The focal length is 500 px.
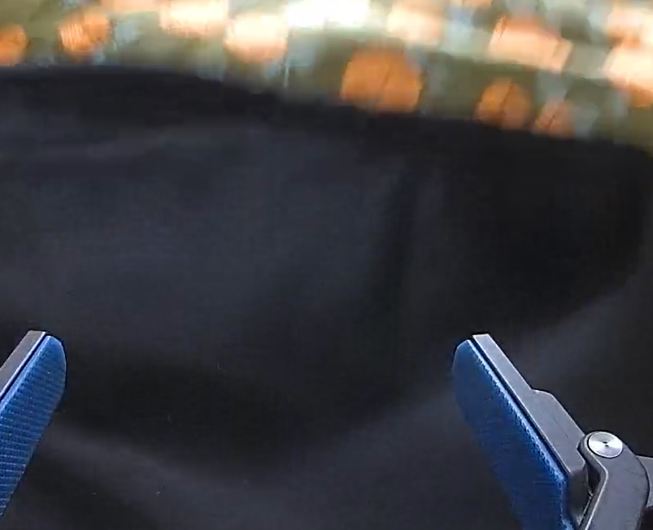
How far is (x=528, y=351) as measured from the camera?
0.541 feet

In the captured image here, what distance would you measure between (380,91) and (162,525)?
0.613 ft

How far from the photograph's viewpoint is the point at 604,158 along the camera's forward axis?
0.681ft

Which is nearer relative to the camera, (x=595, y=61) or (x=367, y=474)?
(x=367, y=474)

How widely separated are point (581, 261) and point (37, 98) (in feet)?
0.748

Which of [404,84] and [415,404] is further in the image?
[404,84]

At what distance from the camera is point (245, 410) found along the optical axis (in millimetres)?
141

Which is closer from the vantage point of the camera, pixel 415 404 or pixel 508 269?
pixel 415 404

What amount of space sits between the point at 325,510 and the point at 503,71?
0.210 meters

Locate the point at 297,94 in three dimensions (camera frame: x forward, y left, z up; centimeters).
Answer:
(20.1, 1.1, 7.1)

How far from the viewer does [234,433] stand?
0.448ft

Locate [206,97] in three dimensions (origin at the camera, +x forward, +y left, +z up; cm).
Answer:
(19.3, 4.8, 6.9)

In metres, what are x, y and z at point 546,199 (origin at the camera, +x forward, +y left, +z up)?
(0.195, -0.093, 0.025)

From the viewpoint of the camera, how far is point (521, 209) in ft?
0.628

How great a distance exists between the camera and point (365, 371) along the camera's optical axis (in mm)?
154

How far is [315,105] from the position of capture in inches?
7.88

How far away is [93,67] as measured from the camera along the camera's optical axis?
184 millimetres

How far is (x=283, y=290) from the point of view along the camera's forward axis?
161 mm

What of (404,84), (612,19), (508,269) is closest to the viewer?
(508,269)

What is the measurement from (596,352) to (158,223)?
6.55 inches

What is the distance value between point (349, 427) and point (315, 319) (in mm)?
36

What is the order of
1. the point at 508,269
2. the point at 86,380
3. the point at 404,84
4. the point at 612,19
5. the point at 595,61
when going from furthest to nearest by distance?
1. the point at 612,19
2. the point at 595,61
3. the point at 404,84
4. the point at 508,269
5. the point at 86,380

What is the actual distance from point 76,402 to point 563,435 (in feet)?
0.413
